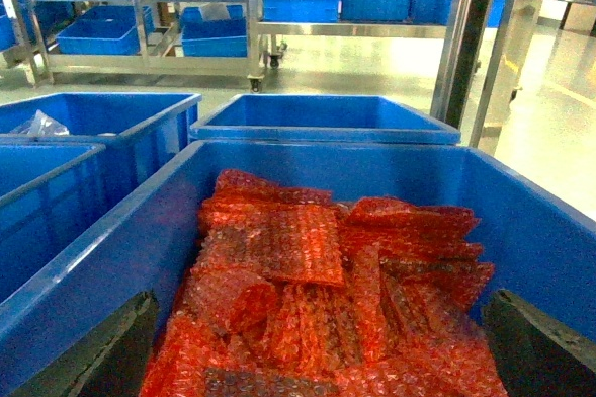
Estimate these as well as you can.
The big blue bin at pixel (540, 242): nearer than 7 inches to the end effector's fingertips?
no
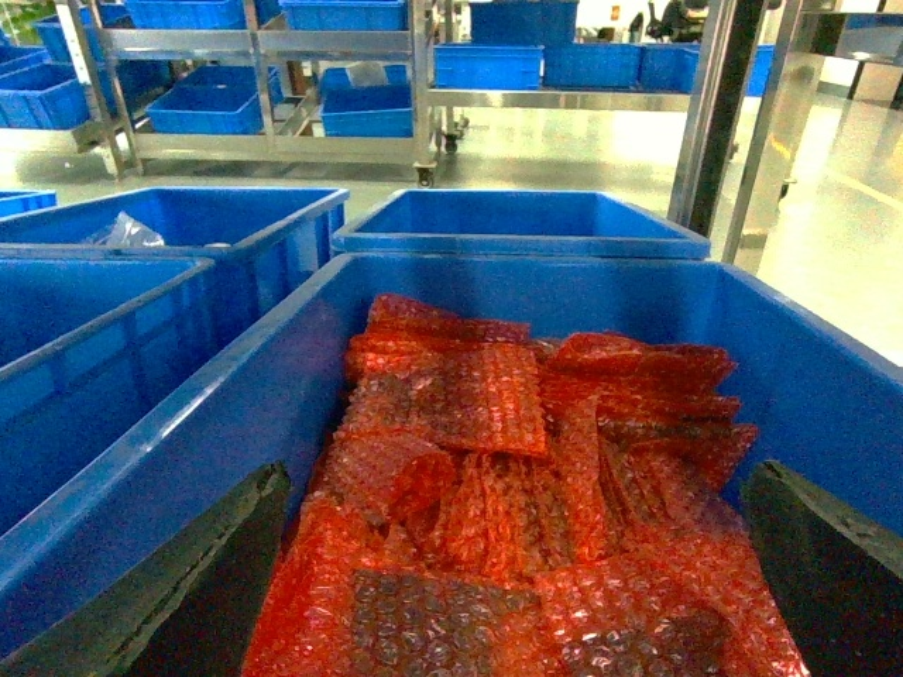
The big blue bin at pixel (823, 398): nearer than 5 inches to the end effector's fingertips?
no
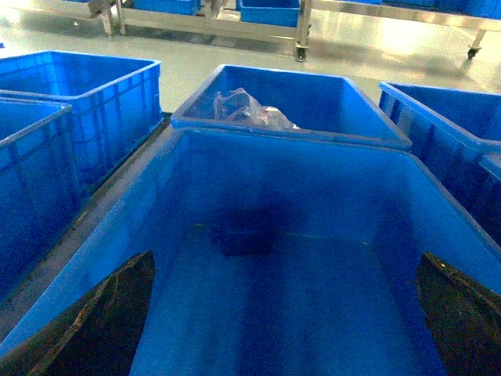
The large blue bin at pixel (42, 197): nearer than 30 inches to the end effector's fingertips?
yes
